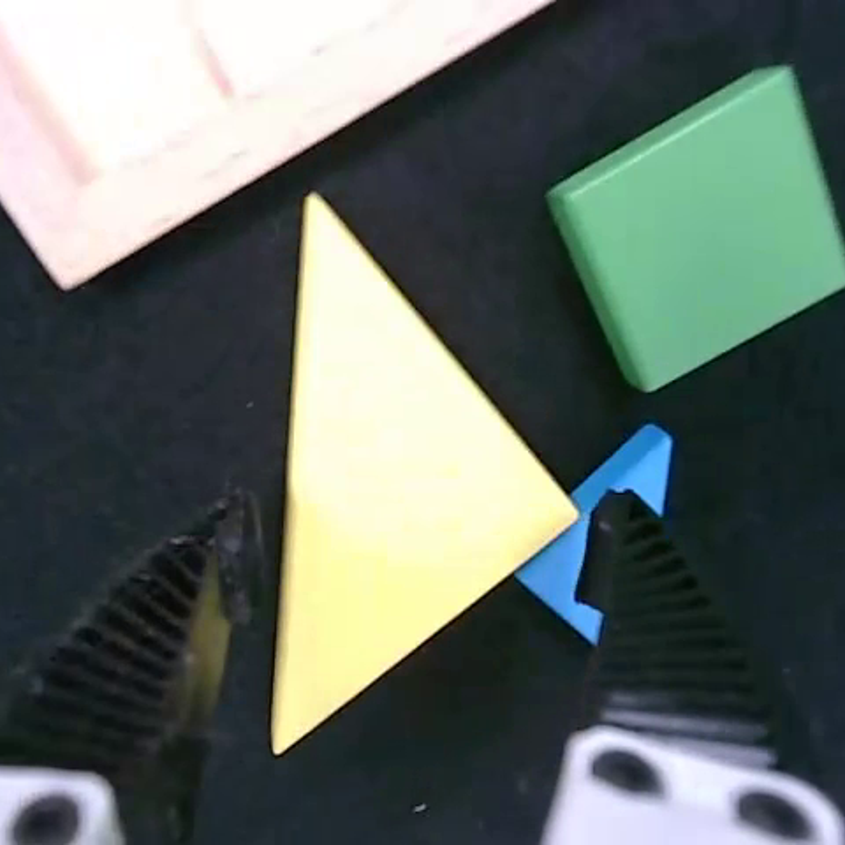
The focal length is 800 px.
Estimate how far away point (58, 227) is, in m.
0.11
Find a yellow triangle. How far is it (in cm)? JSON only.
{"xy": [384, 484], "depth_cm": 13.3}
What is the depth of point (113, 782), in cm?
7.8
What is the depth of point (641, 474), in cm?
14.0
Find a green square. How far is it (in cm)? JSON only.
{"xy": [701, 219], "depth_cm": 12.1}
